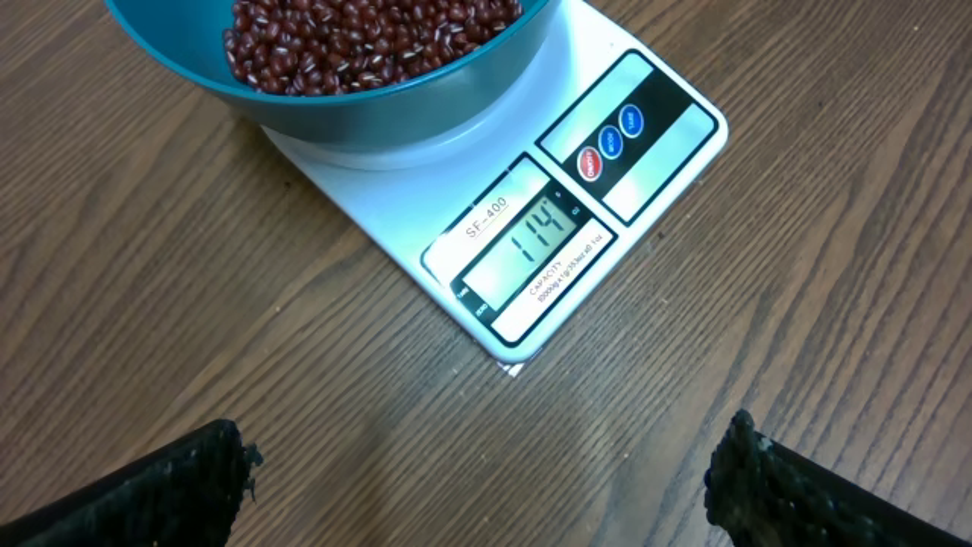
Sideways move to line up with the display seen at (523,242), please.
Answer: Approximately 1.6 centimeters to the right.
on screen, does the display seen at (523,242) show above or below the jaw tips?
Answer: The display seen at (523,242) appears above the jaw tips in the shot.
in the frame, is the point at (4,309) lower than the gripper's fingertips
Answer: No.
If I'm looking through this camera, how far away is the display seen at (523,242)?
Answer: About 21.2 centimeters.
